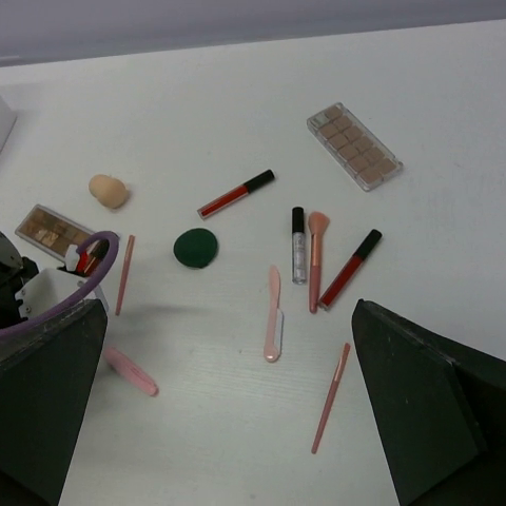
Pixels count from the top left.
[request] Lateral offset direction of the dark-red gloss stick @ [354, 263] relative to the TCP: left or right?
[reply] Right.
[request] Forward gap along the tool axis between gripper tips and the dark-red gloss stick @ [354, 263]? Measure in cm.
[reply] 19cm.
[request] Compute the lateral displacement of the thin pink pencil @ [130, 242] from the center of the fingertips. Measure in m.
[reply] Left by 0.12m.
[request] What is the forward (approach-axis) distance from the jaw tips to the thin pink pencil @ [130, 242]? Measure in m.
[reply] 0.26m.
